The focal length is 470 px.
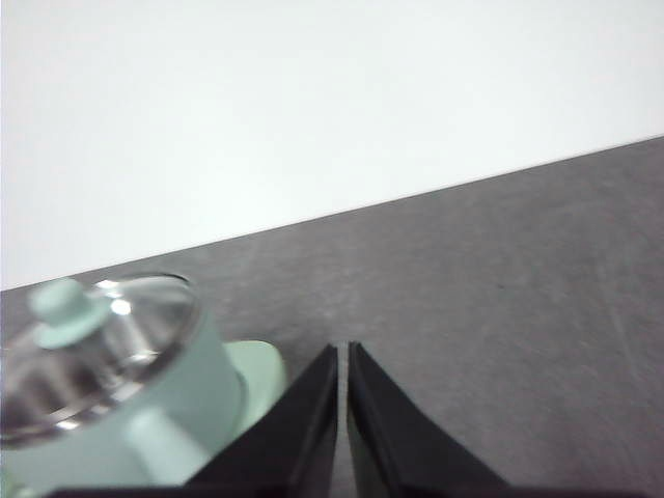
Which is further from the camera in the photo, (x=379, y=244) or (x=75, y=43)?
(x=75, y=43)

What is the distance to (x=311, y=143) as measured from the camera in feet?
2.364

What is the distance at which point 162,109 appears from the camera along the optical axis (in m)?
0.713

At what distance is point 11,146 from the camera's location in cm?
75.9

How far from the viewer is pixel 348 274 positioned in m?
0.585

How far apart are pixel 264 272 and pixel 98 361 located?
0.339 meters

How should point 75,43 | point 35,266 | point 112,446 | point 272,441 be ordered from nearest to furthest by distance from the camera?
point 272,441
point 112,446
point 75,43
point 35,266

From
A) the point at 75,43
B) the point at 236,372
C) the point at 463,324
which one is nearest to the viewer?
the point at 236,372

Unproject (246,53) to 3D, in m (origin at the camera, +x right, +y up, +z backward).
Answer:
(-0.133, 0.275, -0.664)

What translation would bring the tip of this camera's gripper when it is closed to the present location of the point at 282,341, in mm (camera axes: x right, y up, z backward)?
(-63, -72, -379)

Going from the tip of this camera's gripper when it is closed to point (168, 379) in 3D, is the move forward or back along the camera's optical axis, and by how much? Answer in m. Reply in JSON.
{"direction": "forward", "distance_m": 0.160}

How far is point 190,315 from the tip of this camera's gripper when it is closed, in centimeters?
22.1

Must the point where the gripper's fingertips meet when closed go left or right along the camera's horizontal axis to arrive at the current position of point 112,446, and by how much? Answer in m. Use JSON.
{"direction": "left", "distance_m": 0.130}

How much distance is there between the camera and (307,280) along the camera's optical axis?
601mm

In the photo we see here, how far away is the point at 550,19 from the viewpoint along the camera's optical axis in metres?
0.615

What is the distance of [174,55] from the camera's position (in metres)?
0.672

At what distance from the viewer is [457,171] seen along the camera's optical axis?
28.45 inches

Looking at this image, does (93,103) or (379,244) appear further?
(93,103)

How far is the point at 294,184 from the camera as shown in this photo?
2.479 feet

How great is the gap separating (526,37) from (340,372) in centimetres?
50.7

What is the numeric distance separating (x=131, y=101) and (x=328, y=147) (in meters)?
0.305

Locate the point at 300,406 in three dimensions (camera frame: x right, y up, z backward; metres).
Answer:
(-0.008, -0.030, -0.089)

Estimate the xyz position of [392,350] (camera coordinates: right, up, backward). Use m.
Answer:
(0.049, -0.097, -0.441)

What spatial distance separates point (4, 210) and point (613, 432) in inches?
36.99

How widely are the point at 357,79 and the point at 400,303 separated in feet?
1.141

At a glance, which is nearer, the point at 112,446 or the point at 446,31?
the point at 112,446

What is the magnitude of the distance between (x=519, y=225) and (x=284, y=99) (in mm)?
376
